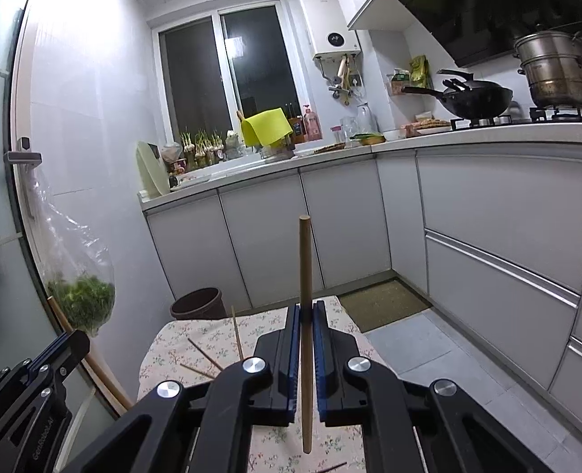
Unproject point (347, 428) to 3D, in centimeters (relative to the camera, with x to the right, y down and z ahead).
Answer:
(9.6, 34.4, 40.0)

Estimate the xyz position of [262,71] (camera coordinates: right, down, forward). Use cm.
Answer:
(-22.6, -122.1, 177.9)

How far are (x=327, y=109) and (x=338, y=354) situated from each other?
6.273 feet

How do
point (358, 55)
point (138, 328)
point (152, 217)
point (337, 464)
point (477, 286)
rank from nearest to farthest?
point (337, 464) < point (477, 286) < point (138, 328) < point (152, 217) < point (358, 55)

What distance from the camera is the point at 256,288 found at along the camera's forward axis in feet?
4.600

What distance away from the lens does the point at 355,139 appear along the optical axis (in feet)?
5.037

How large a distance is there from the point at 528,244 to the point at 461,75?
0.742 m

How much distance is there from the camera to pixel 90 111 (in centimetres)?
80.3

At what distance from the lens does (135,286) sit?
984 millimetres

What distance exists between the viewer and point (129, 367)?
74.5 cm

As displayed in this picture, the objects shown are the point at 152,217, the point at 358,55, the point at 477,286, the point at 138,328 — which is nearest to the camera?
the point at 477,286

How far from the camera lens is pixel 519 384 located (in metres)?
0.558

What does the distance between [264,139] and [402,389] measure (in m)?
1.506

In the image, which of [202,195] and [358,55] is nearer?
[202,195]

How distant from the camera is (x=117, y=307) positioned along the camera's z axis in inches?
31.75

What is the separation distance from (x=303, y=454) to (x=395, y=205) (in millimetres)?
1134

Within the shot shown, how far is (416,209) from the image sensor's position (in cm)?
106.7

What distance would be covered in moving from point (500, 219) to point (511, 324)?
32.0 centimetres

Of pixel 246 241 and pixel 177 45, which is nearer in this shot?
pixel 246 241

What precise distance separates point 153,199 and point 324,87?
1.325 m

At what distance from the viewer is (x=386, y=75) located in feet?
4.722

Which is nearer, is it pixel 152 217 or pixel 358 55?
pixel 152 217

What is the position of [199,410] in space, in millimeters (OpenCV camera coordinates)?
(-26, 48, 63)
